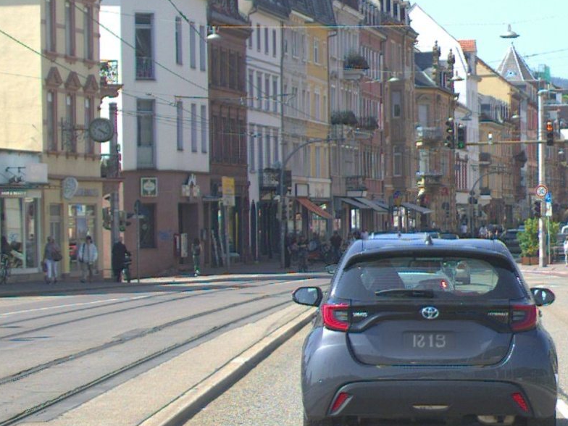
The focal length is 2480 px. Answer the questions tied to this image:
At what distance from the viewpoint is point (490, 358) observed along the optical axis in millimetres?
16310

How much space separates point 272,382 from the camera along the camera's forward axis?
985 inches

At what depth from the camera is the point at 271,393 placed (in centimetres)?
2381

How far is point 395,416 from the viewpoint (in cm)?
1634

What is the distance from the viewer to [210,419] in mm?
19792

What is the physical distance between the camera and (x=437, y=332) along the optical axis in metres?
16.3

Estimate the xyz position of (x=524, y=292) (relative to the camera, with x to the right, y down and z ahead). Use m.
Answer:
(1.59, 0.52, 16.35)

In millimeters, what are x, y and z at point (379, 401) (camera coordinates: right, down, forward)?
(629, 1230, 16234)

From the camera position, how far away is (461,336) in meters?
16.3

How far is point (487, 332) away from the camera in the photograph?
16.3 m

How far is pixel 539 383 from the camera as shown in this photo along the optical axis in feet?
53.2

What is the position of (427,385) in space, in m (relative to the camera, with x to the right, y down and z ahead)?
(0.94, 1.12, 16.23)
